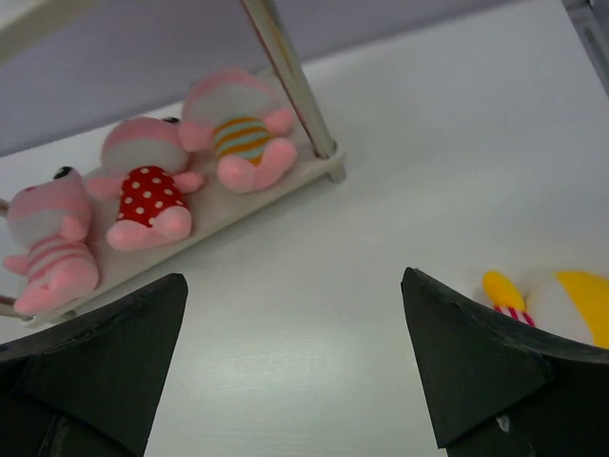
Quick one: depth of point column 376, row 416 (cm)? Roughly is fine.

~40 centimetres.

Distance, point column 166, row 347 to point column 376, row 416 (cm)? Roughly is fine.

~33 centimetres.

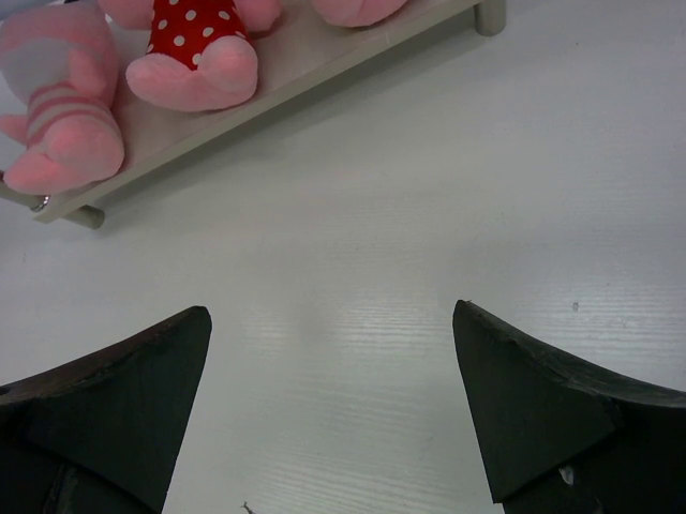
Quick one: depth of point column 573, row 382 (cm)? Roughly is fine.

~8 centimetres.

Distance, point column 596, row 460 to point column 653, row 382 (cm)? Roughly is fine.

~25 centimetres.

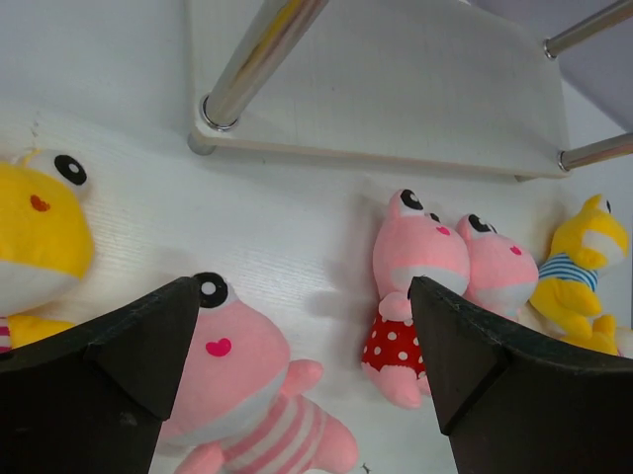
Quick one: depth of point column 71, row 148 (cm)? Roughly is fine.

~30 centimetres.

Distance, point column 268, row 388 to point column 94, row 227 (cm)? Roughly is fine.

~18 centimetres.

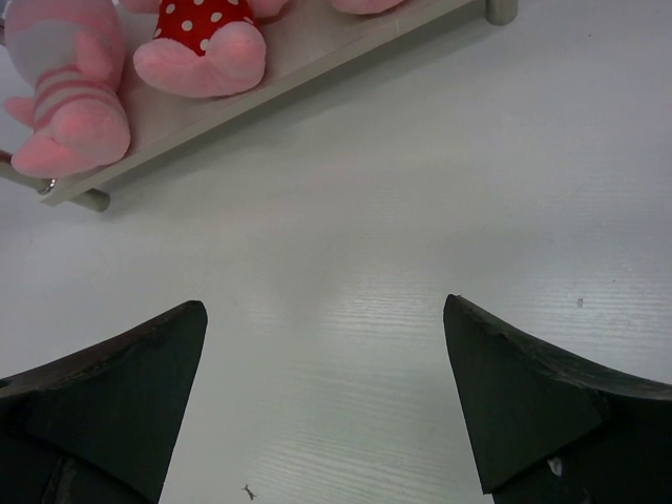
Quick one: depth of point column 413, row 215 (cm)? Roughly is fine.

~33 centimetres.

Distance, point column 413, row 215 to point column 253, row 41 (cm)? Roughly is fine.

~17 centimetres.

